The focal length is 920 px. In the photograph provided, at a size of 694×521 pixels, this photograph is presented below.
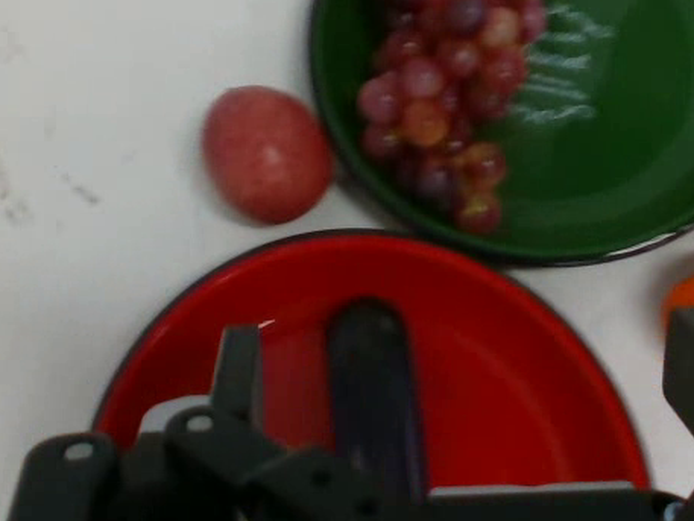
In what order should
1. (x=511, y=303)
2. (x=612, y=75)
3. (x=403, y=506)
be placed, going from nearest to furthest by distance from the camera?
(x=403, y=506) < (x=511, y=303) < (x=612, y=75)

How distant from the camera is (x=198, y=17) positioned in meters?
0.469

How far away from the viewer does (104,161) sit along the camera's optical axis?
456mm

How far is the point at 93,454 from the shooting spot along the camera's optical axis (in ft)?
0.415

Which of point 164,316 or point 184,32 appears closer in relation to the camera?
point 164,316

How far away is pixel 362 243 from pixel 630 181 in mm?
130

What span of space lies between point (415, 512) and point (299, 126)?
1.012ft

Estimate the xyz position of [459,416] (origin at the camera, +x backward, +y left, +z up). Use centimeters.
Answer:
(-41.3, -5.0, -7.0)

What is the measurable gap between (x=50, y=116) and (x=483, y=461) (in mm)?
272

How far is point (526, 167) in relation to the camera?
1.433 ft

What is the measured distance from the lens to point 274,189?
0.396m

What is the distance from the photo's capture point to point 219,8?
46.9cm

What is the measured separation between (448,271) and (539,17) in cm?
12.4

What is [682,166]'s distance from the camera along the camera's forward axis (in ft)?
1.401

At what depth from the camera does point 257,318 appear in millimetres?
427

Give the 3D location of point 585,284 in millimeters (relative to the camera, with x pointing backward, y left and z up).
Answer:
(-427, -109, -11)

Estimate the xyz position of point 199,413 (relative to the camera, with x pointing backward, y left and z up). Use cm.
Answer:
(-14.0, 2.2, -2.3)

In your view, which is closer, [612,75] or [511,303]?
[511,303]

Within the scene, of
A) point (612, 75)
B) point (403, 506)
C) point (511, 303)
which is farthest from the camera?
point (612, 75)

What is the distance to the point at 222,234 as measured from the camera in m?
0.444

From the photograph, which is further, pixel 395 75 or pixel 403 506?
pixel 395 75

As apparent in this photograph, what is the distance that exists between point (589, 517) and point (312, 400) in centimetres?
31.4

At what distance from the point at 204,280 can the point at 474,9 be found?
166 mm
